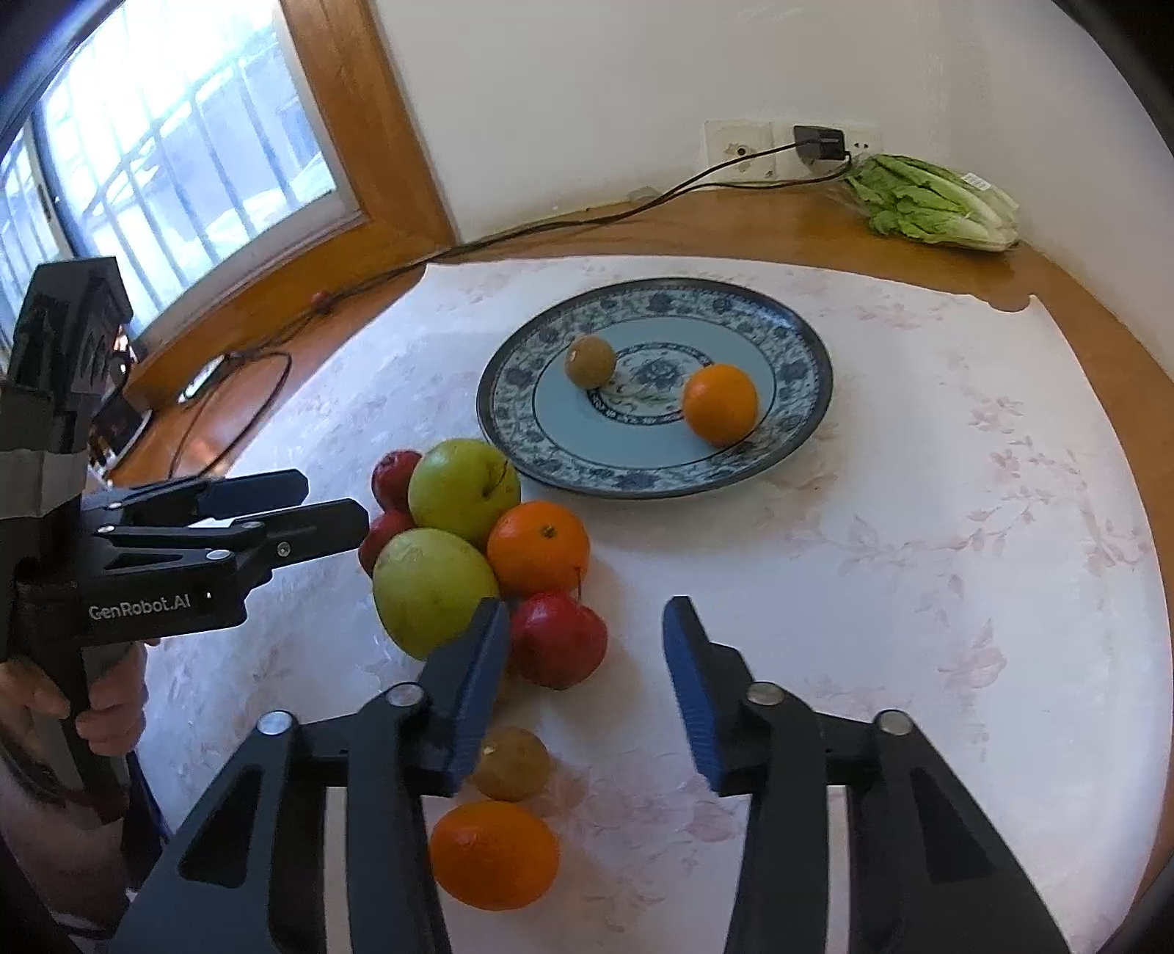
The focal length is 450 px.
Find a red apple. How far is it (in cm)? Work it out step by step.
Position in the image: (558, 641)
Edges: (559, 690), (560, 591)
Size in pixels = √((560 - 559)² + (690 - 591)²) = 99 px
True size ≈ 3.1 cm
Depth = focal length · true size / size in pixels = 450 · 3.1 / 99 = 14.1 cm
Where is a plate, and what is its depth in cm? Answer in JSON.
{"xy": [800, 346], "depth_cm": 20.5}
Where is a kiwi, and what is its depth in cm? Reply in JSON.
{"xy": [512, 764], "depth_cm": 11.4}
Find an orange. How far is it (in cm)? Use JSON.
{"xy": [494, 853], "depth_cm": 8.8}
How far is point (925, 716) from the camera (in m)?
0.104
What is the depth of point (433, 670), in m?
0.083
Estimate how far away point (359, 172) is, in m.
0.380
